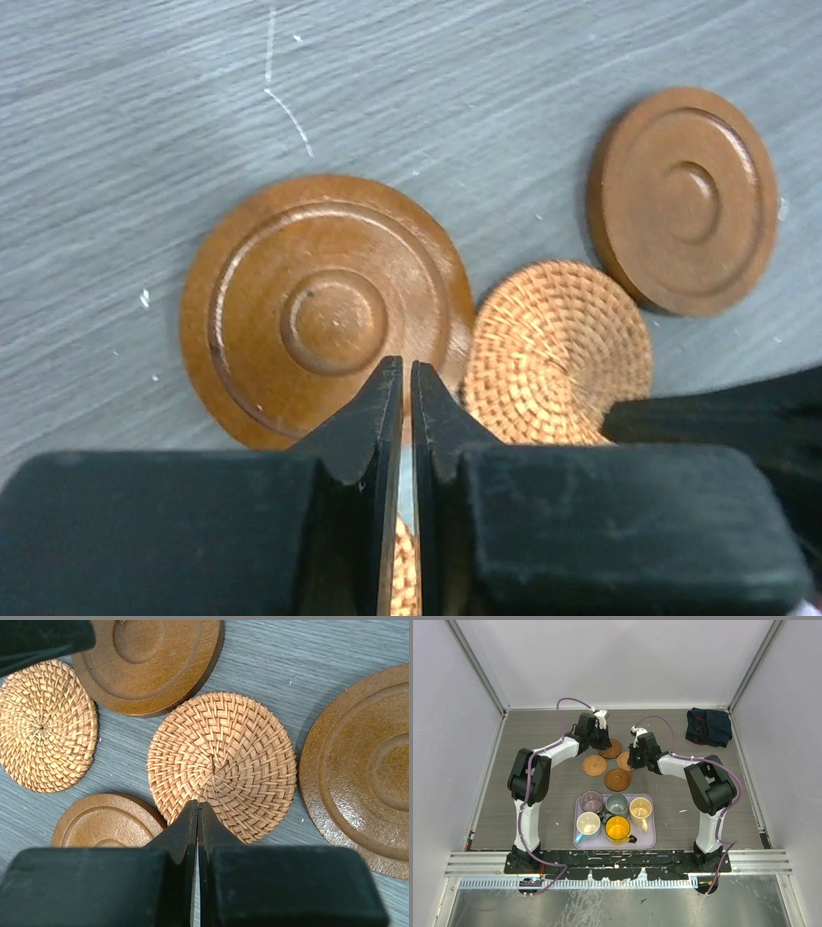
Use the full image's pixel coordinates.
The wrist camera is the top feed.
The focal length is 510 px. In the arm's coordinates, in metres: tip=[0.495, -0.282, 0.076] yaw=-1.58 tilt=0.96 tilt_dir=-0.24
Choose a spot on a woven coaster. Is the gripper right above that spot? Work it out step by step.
Woven coaster: at (554, 353)
Where the gripper would land: (363, 357)
Error right in the picture ≈ 0.085 m
Error up in the picture ≈ 0.002 m
Picture right, in the arm's axes = (cos(yaw), sin(yaw)) = (cos(-1.58), sin(-1.58)) = (-0.009, -1.000)
Picture up, in the arm's axes = (-sin(yaw), cos(yaw)) = (1.000, -0.009)
Move = error right × picture right + error up × picture up = 0.085 × (-0.009, -1.000) + 0.002 × (1.000, -0.009) = (0.001, -0.085) m
New position = tip + move = (0.495, -0.282) + (0.001, -0.085) = (0.496, -0.367) m
Length of the move = √(0.001² + (-0.085)²) = 0.085 m
Lined up (within 0.02 m)? 0.085 ≥ 0.02, so no
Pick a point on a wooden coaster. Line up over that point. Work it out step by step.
Wooden coaster: at (327, 308)
Where the gripper would land: (363, 357)
Error right in the picture ≈ -0.015 m
Error up in the picture ≈ 0.019 m
Picture right, in the arm's axes = (cos(yaw), sin(yaw)) = (cos(-1.58), sin(-1.58)) = (-0.009, -1.000)
Picture up, in the arm's axes = (-sin(yaw), cos(yaw)) = (1.000, -0.009)
Move = error right × picture right + error up × picture up = -0.015 × (-0.009, -1.000) + 0.019 × (1.000, -0.009) = (0.019, 0.015) m
New position = tip + move = (0.495, -0.282) + (0.019, 0.015) = (0.514, -0.267) m
Length of the move = √(0.019² + 0.015²) = 0.024 m
Lined up already (within 0.02 m)? 0.024 ≥ 0.02, so no
